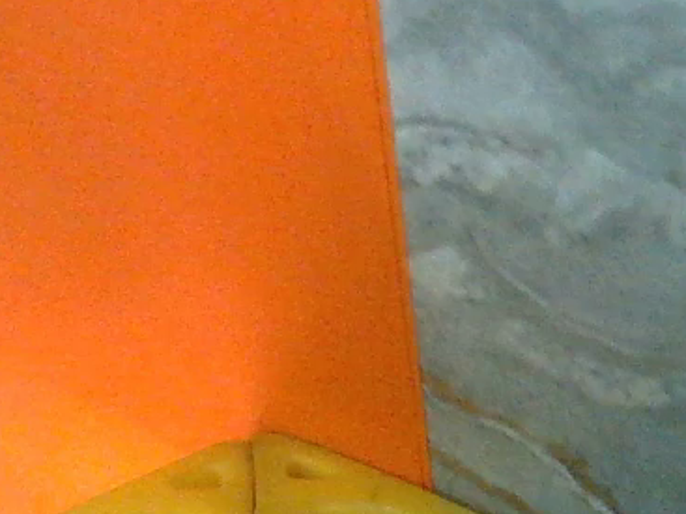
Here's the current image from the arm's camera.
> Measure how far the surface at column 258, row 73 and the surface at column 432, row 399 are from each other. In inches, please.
roughly 1.4 in
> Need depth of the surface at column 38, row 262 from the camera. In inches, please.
roughly 4.0 in
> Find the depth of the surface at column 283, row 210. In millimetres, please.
roughly 76 mm
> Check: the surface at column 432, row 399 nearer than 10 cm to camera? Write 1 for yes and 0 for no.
1
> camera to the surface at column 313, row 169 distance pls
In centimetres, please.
roughly 7.2 cm
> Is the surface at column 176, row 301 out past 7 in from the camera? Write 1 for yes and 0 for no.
0
